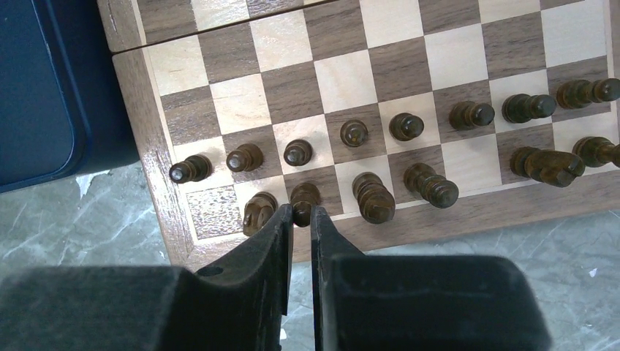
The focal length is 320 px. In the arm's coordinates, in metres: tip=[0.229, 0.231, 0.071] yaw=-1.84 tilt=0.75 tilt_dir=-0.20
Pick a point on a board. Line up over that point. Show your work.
Board: at (261, 82)
Spot straight below the gripper: (310, 199)
Offset right in the picture: about -0.028 m
Offset up in the picture: about 0.066 m
Picture right, in the arm's axes = (cos(yaw), sin(yaw)) = (cos(-1.84), sin(-1.84)) = (-0.266, -0.964)
Picture up, in the arm's axes = (-sin(yaw), cos(yaw)) = (0.964, -0.266)
Move = offset right * picture right + offset up * picture up = -0.028 * (-0.266, -0.964) + 0.066 * (0.964, -0.266) = (0.071, 0.009) m
Target = tip + move = (0.229, 0.231) + (0.071, 0.009) = (0.300, 0.240) m
Length of the move = sqrt(0.071^2 + 0.009^2) = 0.072 m
Lined up before moving (within 0.02 m)? 0.072 >= 0.02, so no
